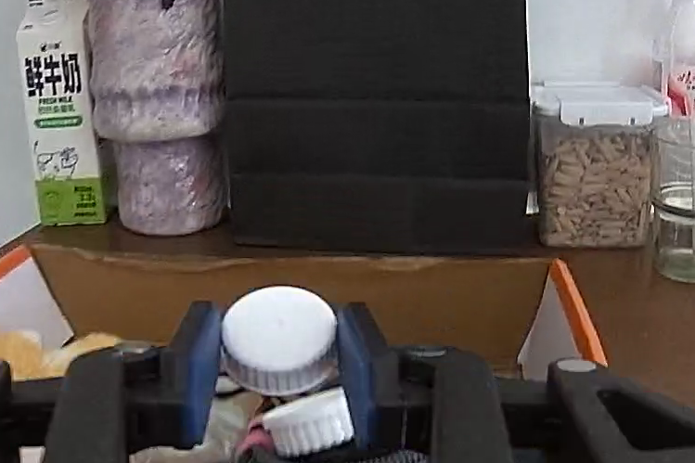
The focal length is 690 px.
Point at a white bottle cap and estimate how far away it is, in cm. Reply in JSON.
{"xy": [280, 340], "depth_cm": 12.4}
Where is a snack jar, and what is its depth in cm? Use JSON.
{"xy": [594, 168], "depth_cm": 51.5}
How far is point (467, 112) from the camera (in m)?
0.529
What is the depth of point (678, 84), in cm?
52.2
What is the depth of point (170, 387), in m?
0.095
